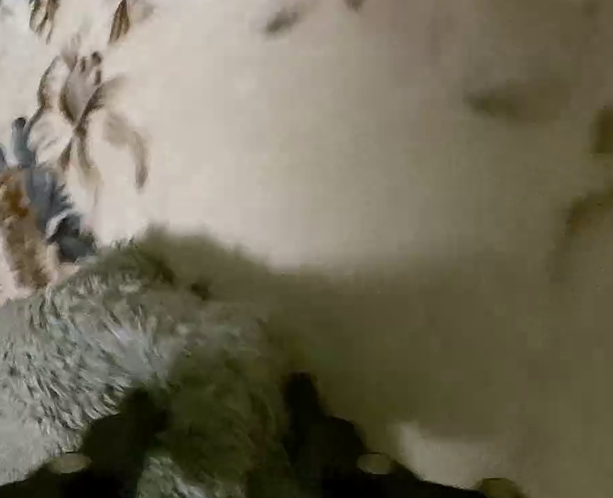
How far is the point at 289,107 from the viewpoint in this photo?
11.8 cm

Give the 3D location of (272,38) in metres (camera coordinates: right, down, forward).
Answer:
(-0.008, -0.066, 0.119)

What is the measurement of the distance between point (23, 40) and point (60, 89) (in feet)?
0.33

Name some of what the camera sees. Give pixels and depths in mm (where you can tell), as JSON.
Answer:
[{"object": "grey towel", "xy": [102, 353]}, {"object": "floral blanket", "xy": [428, 122], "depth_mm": 98}]

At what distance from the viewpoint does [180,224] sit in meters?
0.14

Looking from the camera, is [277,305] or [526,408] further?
[277,305]

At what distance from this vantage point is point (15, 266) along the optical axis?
0.24m

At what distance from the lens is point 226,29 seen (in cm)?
12.8

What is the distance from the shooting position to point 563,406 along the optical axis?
83 millimetres

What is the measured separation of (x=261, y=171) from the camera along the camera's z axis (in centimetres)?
12.5

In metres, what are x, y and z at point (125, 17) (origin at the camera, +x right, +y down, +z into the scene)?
(-0.076, -0.108, 0.156)

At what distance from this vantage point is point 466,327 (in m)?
0.10

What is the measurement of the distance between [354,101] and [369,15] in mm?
26

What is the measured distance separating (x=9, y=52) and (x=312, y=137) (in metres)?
0.29

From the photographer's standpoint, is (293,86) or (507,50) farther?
(293,86)

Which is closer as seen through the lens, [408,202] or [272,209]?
[408,202]

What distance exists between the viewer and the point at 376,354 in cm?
10.9
